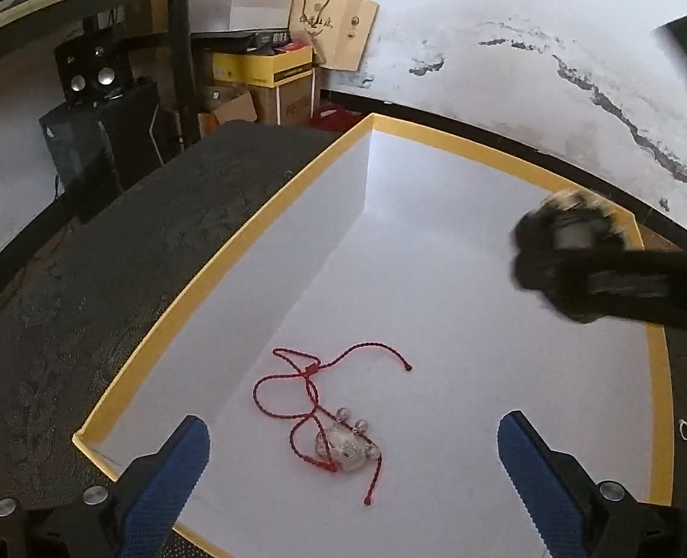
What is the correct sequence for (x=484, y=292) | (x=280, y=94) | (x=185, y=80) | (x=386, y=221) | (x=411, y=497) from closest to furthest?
1. (x=411, y=497)
2. (x=484, y=292)
3. (x=386, y=221)
4. (x=185, y=80)
5. (x=280, y=94)

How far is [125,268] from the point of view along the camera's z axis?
0.296 meters

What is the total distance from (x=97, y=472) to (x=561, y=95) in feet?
5.477

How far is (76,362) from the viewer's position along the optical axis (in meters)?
0.228

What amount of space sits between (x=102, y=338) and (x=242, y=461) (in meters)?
0.156

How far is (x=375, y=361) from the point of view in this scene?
249 millimetres

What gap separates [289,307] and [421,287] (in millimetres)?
110

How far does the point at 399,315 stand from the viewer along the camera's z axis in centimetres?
27.7

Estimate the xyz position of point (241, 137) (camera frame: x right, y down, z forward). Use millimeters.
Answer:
(-141, -200, 473)

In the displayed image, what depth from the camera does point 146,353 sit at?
13.1 centimetres

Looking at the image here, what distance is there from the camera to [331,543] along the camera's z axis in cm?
16.6

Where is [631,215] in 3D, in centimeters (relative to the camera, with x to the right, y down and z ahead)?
(23.3, -5.9, 22.9)

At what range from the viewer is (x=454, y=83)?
1.326 m

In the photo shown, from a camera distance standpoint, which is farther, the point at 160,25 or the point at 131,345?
the point at 160,25

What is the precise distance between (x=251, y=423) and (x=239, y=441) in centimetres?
1.4

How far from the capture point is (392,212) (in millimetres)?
350

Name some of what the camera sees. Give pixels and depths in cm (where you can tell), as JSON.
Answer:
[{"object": "red cord bracelet", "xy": [345, 448]}, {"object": "dark-covered tabletop", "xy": [110, 285], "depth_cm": 28.2}]
